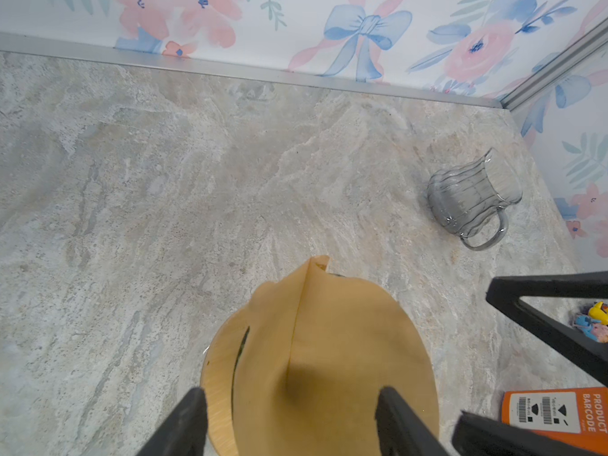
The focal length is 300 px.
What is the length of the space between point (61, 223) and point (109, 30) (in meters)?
0.226

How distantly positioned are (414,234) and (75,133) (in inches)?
17.08

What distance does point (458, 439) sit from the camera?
10.9cm

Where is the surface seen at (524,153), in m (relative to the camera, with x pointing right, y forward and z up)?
(0.489, 0.684, 0.154)

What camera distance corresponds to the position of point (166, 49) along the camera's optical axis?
38.6cm

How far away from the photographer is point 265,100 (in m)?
0.417

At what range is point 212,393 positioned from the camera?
6.44 inches

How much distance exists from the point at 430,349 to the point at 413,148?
0.302 m

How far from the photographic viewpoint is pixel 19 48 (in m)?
0.302

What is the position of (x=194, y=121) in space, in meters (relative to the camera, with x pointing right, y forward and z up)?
(-0.132, 0.358, 0.119)

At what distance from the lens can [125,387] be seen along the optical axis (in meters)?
0.245

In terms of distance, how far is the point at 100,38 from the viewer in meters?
0.348

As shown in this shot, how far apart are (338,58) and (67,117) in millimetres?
386

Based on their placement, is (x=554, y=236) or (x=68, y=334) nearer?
(x=68, y=334)

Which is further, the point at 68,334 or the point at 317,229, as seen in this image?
the point at 317,229

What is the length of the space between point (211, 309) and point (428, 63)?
561 millimetres

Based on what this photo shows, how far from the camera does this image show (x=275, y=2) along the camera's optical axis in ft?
1.240

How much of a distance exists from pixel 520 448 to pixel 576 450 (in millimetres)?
14

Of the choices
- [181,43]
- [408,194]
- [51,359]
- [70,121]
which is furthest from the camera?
[408,194]

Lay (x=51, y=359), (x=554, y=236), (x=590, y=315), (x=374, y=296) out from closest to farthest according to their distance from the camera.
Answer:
1. (x=374, y=296)
2. (x=51, y=359)
3. (x=590, y=315)
4. (x=554, y=236)

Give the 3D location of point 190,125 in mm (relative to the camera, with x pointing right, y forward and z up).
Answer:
(-135, 353, 114)

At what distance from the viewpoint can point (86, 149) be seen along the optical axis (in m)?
0.295

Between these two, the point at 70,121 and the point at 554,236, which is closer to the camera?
the point at 70,121
